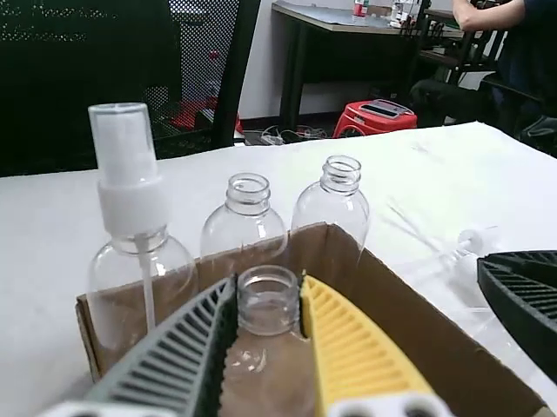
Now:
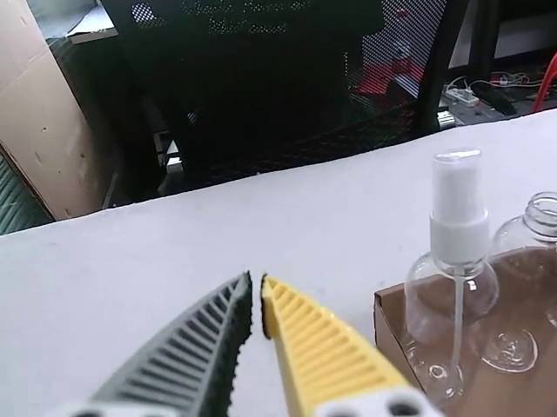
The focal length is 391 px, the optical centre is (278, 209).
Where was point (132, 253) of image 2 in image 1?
out of view
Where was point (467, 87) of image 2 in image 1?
[278, 135]
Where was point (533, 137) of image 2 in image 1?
[299, 160]
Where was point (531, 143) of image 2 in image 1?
[296, 165]
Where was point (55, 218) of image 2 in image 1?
out of view
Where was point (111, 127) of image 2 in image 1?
out of view
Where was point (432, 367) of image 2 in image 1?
hidden
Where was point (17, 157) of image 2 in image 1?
out of view
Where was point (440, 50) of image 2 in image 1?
[229, 80]
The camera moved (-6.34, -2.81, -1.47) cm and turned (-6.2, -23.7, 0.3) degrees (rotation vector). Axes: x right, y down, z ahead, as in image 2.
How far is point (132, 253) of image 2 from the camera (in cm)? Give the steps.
Same point in image 1: out of view, so can't triangulate
Depth: about 35.9 cm
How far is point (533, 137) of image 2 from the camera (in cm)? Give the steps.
Same point in image 1: (299, 160)
Lens distortion: small
Without the rotation = (299, 160) rotated by (6.2, 23.7, -0.3) degrees = (478, 106)
Parallax in x = 478 - 533 = -55 px
Pixels from centre = 478 - 278 = 200 px
Depth = (focal length * move right - pixels from centre * move ahead) / parallax = (391 * (-6.34) - 200 * (-1.47)) / (-55) = (-2478.94 - (-294)) / (-55) = -2184.94 / (-55) = 39.7 cm
